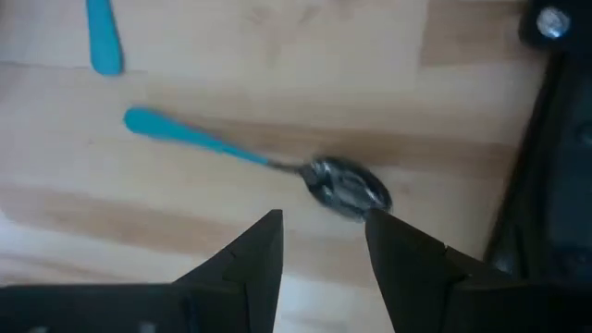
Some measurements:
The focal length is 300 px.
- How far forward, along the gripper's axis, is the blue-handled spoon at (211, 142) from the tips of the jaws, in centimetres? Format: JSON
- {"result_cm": 9.2}
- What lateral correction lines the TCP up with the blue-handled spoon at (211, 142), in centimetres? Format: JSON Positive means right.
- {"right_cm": -6.6}
